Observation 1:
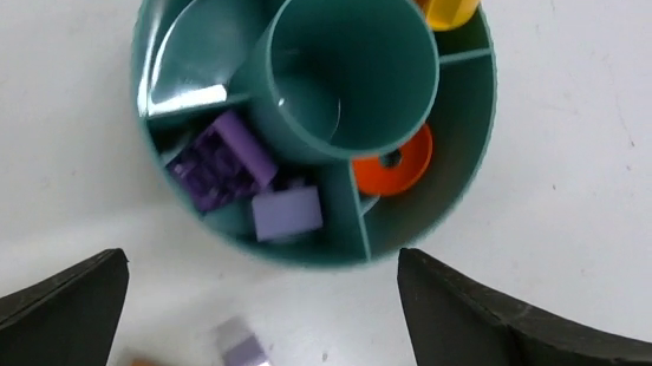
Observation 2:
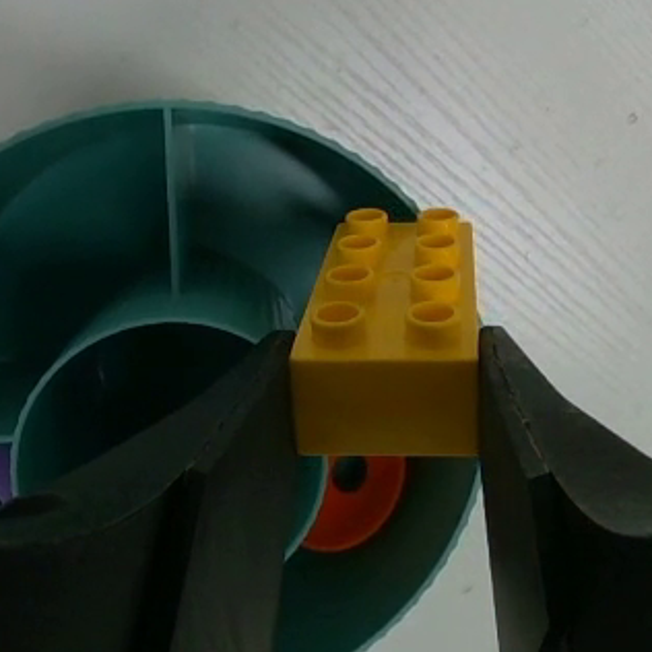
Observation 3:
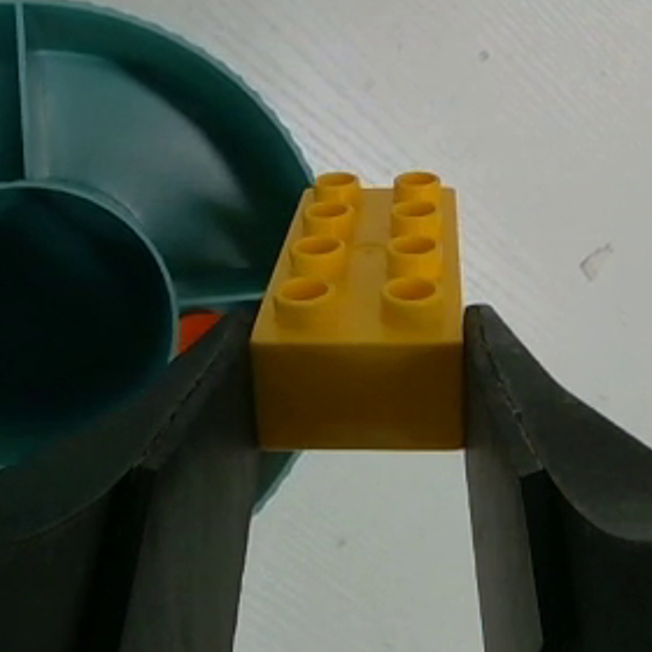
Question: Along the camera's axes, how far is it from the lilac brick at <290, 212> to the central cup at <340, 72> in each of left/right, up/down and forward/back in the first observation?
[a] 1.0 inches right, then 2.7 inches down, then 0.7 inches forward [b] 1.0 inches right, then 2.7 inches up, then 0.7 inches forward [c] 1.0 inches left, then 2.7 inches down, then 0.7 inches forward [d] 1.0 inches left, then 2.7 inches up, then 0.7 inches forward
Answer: [b]

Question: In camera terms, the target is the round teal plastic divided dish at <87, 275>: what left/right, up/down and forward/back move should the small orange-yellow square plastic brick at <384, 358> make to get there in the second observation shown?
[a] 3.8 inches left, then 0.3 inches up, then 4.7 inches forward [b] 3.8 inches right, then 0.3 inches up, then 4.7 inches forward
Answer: [a]

